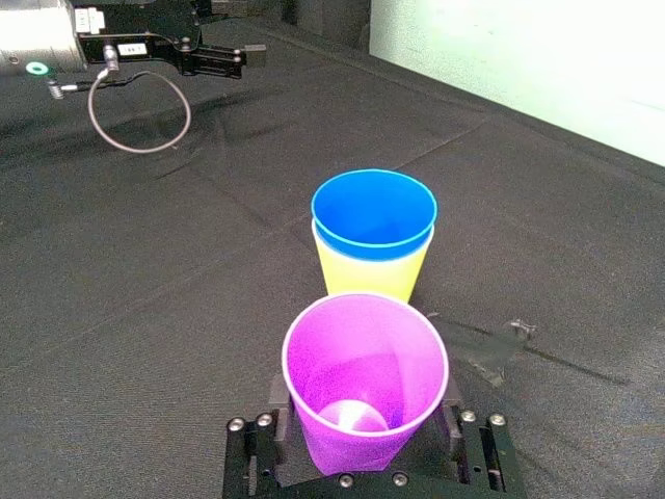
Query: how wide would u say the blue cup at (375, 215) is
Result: 6.4 centimetres
